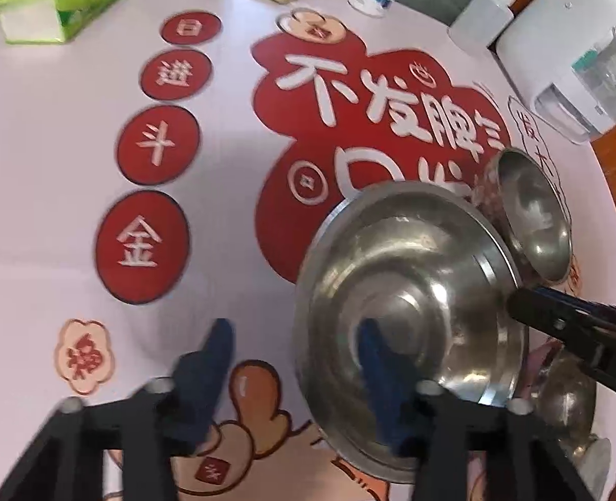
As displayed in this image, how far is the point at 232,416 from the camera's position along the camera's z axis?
14.2cm

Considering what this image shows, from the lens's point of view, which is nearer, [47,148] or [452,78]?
[47,148]

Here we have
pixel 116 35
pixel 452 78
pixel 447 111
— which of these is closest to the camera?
pixel 116 35

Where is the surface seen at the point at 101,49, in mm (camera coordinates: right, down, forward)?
(-170, -168, 180)

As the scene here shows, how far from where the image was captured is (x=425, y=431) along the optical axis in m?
0.06

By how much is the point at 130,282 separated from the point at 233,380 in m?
0.07

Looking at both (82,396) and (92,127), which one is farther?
(92,127)

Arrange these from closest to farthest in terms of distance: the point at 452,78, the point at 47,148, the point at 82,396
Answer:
1. the point at 82,396
2. the point at 47,148
3. the point at 452,78

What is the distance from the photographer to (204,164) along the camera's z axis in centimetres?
17.9

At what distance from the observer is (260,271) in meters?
0.17

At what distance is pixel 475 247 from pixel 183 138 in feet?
0.64

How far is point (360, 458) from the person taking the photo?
0.353 feet

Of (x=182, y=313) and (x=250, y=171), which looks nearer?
(x=182, y=313)

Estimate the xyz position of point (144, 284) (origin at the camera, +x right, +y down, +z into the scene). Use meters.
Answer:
(-0.085, 0.018, 0.148)

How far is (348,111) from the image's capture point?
0.23 m

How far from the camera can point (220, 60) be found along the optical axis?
209mm

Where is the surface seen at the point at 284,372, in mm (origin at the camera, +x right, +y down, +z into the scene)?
(-12, 64, 158)

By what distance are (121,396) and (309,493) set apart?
11.5cm

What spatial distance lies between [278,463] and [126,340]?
0.339 ft

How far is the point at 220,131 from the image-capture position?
189 millimetres

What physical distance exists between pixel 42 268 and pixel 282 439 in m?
0.16

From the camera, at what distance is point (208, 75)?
201 millimetres

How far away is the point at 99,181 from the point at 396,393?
184 millimetres
